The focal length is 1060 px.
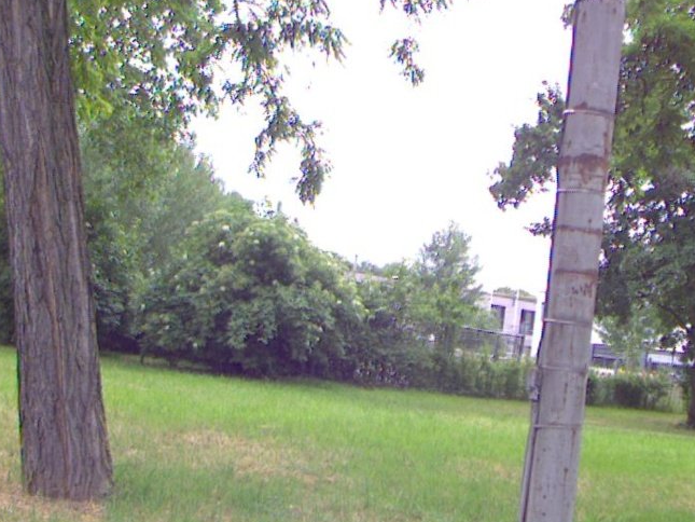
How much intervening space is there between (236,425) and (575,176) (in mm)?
7658

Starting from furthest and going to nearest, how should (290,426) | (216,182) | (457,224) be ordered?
(457,224)
(216,182)
(290,426)

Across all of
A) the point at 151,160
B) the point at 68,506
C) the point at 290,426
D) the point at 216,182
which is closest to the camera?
the point at 68,506

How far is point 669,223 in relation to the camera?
30.4 metres

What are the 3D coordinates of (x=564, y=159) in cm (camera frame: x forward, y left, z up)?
(572, -115, 51)

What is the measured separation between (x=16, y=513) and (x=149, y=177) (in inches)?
791

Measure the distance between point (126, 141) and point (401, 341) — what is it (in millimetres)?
8774

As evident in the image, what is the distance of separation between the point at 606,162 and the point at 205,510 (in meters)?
3.61

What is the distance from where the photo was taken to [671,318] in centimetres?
3001

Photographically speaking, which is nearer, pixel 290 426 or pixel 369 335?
pixel 290 426

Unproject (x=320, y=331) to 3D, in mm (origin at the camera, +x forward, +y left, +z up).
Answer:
(23646, 586, -1516)

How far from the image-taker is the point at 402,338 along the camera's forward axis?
29.1 m

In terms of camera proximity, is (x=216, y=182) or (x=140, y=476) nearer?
(x=140, y=476)

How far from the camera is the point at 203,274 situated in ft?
83.5

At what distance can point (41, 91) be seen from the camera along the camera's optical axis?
6.88 m

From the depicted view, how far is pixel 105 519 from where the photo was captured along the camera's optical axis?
6.61 m

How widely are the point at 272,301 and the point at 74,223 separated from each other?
16.9 m

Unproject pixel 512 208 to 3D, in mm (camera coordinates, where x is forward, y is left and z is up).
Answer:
(29732, -4541, 1360)

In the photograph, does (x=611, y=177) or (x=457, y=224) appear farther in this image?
(x=457, y=224)

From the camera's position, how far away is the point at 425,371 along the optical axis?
98.4 ft

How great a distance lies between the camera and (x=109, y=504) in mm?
6932

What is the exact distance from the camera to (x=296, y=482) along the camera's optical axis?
29.6 ft

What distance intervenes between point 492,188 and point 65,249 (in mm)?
21405
